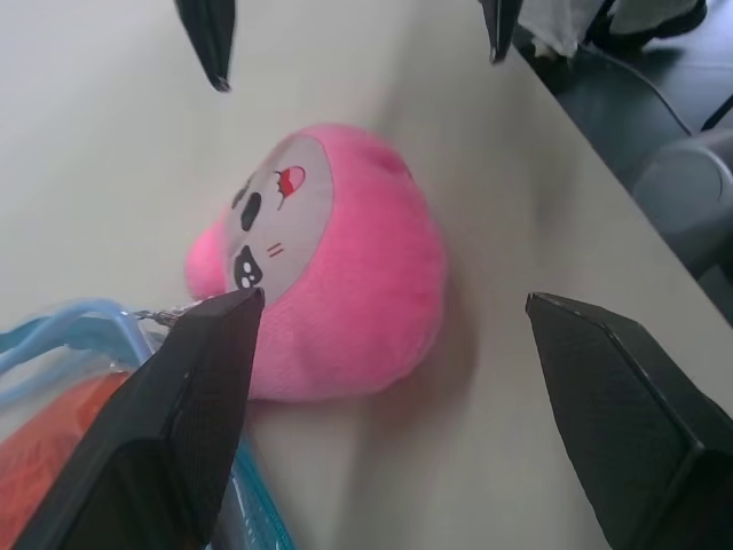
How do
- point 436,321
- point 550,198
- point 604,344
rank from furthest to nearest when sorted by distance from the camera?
1. point 550,198
2. point 436,321
3. point 604,344

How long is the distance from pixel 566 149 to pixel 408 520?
16.6 centimetres

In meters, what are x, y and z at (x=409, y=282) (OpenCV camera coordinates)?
(0.012, 0.002, 0.124)

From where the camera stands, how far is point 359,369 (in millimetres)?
120

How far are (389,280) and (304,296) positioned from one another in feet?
0.076

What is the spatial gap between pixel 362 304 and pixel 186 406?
2.45 inches

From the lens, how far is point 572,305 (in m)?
0.089

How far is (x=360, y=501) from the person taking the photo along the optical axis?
135 mm

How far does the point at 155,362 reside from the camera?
0.216 ft

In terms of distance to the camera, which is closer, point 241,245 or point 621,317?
point 621,317

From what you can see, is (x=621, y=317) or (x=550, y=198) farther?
(x=550, y=198)

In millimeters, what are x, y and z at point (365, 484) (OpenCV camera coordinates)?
(0, 63, 137)

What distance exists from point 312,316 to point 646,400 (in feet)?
0.255

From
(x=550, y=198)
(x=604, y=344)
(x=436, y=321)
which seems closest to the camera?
(x=604, y=344)

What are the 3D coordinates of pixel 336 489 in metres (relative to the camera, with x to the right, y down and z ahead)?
(-0.009, 0.066, 0.138)

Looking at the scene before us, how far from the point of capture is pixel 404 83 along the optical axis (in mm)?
248

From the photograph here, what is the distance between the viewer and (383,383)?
0.125 m

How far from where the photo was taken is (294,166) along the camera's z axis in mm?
153

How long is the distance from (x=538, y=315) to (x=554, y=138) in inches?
5.44

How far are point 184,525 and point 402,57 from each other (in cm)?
26.0

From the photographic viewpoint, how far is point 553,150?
0.666 feet

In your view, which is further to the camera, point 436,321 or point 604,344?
point 436,321

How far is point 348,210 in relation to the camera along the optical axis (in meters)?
0.125
